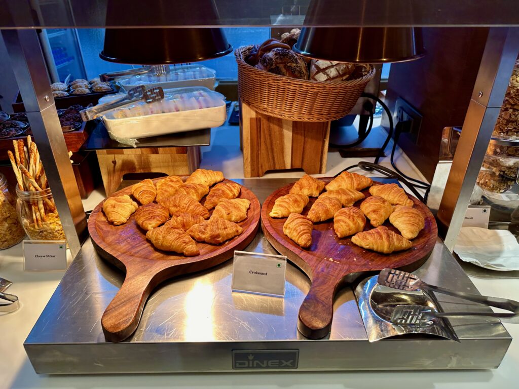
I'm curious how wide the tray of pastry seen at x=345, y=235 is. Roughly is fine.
About 0.4 m
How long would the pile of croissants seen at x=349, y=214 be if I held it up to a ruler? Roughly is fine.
About 0.3 m
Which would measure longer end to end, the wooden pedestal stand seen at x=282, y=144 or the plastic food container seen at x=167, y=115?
The plastic food container
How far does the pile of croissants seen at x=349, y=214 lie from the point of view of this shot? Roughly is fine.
About 1.2 m
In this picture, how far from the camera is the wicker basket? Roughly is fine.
About 1.3 m
